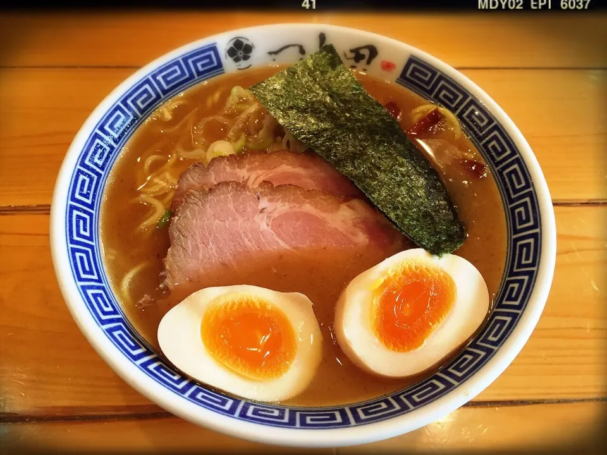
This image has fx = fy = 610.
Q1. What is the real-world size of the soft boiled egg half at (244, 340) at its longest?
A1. Approx. 60 mm.

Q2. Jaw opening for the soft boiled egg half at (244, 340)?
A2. Approx. 40 mm.

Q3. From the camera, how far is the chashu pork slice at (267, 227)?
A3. Approx. 254 mm.

